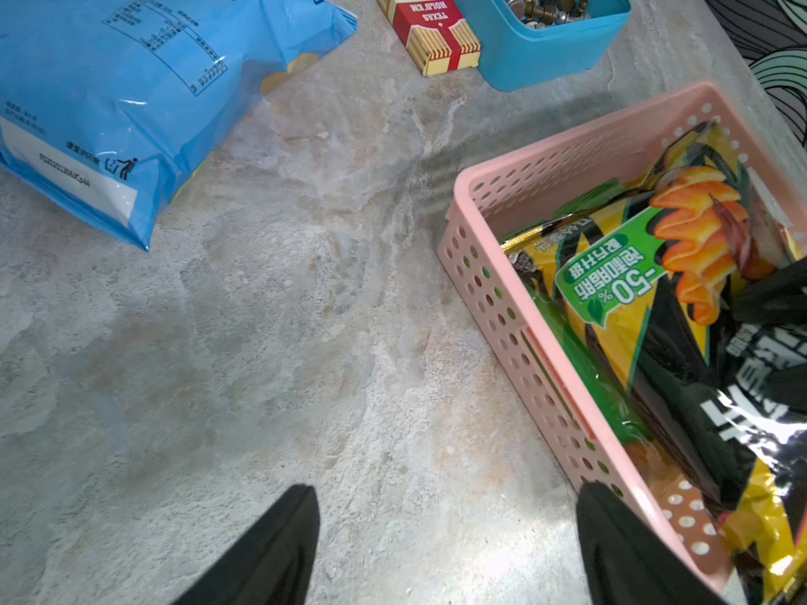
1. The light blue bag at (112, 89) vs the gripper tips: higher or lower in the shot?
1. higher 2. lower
1
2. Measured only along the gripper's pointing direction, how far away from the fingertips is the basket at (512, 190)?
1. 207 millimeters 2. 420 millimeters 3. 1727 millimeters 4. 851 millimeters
1
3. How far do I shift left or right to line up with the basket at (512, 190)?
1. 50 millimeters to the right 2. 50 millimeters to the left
1
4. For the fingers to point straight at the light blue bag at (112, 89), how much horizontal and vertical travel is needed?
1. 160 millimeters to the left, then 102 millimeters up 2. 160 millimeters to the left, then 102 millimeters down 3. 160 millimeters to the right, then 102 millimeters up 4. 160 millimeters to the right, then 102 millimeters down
1
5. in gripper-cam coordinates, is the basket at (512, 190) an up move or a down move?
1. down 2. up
2
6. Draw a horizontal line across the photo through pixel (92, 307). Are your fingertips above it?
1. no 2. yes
1
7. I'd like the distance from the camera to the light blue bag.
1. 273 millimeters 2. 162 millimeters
2
